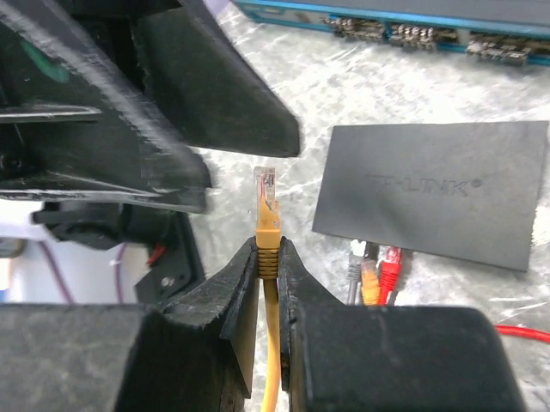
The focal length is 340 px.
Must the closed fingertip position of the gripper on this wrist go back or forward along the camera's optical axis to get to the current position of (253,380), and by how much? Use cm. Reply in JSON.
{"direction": "back", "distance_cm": 6.2}

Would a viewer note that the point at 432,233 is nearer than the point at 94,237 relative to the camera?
Yes

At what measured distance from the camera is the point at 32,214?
32.4cm

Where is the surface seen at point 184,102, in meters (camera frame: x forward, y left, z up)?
(0.132, 0.038, 0.040)

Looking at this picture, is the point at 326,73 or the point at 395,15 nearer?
the point at 395,15

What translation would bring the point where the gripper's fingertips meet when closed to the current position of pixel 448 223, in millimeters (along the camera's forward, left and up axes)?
(89, -124, 5)

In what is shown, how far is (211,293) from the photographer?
0.085 m

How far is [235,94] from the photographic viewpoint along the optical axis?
117 millimetres

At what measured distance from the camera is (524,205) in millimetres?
214

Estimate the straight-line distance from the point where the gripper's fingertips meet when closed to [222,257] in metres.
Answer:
0.256

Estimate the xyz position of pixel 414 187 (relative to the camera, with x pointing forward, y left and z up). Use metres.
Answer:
(0.257, -0.101, 0.013)

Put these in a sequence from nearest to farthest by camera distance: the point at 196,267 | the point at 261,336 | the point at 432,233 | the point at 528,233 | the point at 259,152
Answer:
the point at 261,336, the point at 259,152, the point at 528,233, the point at 432,233, the point at 196,267

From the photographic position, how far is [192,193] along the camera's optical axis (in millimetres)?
82

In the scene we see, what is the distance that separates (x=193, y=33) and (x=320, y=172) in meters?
0.235

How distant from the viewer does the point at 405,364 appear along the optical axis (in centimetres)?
3.0

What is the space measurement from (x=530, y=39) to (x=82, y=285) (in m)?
0.649

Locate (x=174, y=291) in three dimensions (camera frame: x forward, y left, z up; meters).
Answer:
(0.413, 0.131, -0.107)

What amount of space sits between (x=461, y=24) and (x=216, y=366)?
11.19 inches

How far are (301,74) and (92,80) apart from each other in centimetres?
33.1

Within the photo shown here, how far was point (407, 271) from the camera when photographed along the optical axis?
0.271 metres

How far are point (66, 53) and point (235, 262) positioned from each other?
0.240 feet

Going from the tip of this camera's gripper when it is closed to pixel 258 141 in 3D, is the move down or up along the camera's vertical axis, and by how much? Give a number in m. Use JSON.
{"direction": "up", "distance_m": 0.041}

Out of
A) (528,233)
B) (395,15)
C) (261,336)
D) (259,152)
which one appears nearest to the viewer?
(261,336)

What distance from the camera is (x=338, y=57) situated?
355 millimetres

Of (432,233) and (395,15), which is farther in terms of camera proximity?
(395,15)

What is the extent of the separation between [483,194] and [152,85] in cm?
21.6

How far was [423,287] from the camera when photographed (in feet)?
0.858
